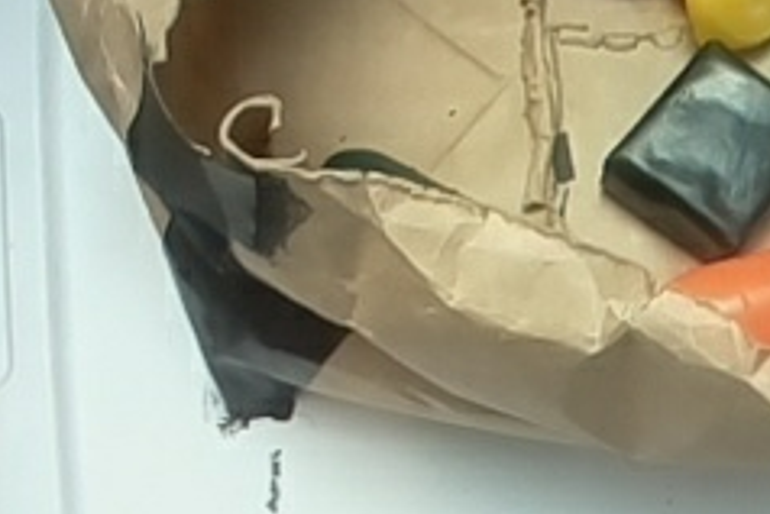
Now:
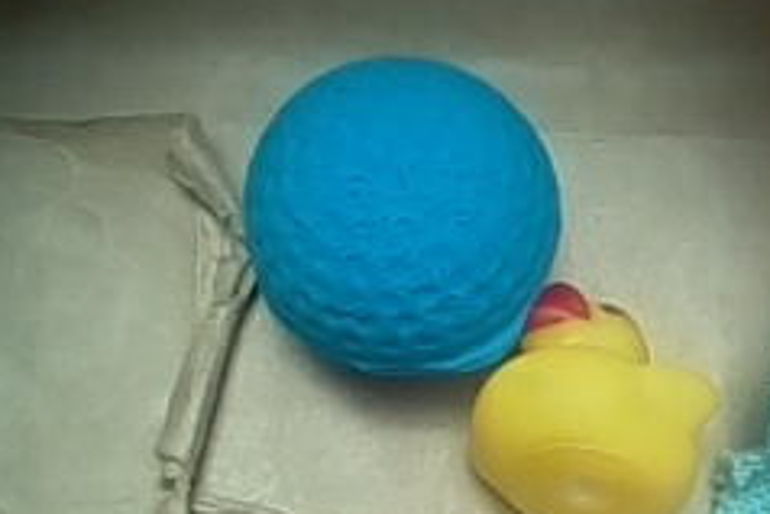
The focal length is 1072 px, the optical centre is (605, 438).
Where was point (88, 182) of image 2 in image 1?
out of view
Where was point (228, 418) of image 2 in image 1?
out of view
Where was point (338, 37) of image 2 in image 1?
out of view
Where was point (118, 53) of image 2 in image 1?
out of view
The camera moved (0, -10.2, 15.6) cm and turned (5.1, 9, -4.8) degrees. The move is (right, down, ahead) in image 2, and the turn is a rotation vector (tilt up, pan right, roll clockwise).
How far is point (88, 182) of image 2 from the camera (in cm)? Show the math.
In image 1: out of view, so can't triangulate
Depth by eye ≈ 15.1 cm
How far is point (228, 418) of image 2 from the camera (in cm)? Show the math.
In image 1: out of view, so can't triangulate
Depth by eye ≈ 15.0 cm
